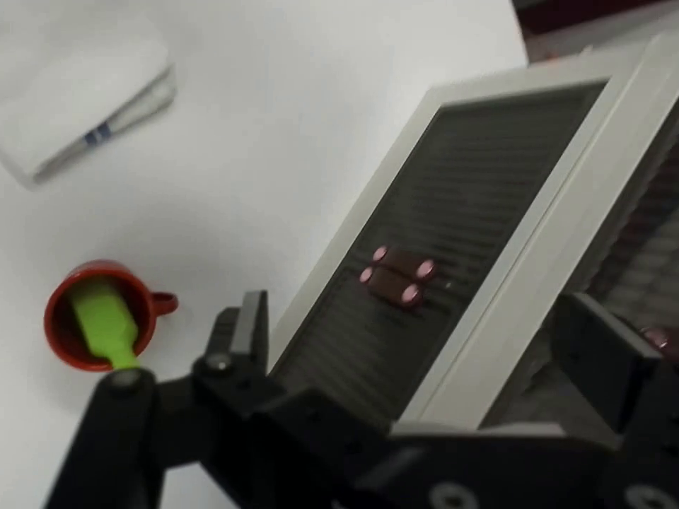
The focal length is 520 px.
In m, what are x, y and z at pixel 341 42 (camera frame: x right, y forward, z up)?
(0.001, 0.558, 0.227)

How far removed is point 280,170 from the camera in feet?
1.822

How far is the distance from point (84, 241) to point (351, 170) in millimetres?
290

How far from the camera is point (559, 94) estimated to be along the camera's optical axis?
42.9 cm

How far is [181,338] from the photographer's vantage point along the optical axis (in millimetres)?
546

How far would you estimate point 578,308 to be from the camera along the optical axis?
0.149m

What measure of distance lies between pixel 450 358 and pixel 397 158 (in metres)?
0.268

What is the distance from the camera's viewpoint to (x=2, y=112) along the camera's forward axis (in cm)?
43.7

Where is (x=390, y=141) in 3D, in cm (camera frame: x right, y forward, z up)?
(5.8, 60.3, 13.1)

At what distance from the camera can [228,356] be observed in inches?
4.60

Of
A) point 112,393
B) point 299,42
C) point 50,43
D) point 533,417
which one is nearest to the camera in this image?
point 112,393

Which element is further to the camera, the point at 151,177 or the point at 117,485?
the point at 151,177

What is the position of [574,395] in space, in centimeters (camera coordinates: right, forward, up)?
(13.4, 30.4, -8.1)

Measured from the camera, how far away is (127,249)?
0.506 meters

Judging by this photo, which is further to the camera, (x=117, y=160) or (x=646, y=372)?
(x=117, y=160)

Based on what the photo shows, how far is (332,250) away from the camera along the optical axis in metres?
0.588

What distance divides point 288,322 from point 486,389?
0.288 meters

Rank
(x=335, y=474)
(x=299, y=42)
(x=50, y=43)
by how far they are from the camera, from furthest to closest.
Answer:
(x=299, y=42), (x=50, y=43), (x=335, y=474)

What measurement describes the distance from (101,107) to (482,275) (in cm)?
36.5

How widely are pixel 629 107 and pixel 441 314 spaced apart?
0.196 metres

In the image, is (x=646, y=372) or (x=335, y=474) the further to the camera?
(x=646, y=372)

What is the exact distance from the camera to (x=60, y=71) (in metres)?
0.448

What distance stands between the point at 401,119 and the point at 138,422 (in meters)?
0.553
